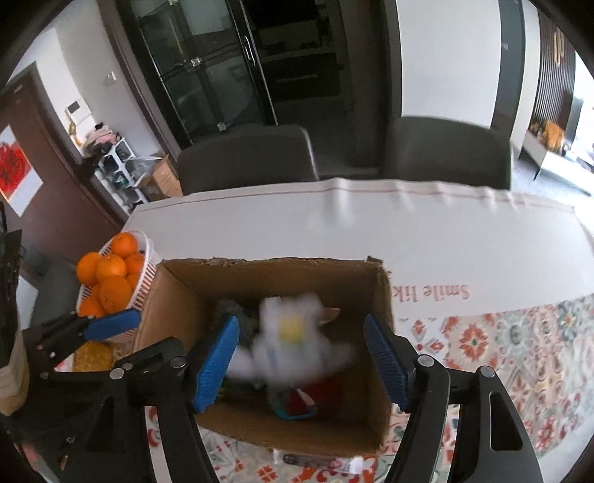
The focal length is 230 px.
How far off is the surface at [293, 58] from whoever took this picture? 54.7 inches
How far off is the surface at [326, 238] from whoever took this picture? 15.6 inches
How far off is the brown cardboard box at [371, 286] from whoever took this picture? 8.2 inches
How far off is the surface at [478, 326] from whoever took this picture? 9.9 inches
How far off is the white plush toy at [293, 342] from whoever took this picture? 8.3 inches
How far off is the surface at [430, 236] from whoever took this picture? 13.9 inches
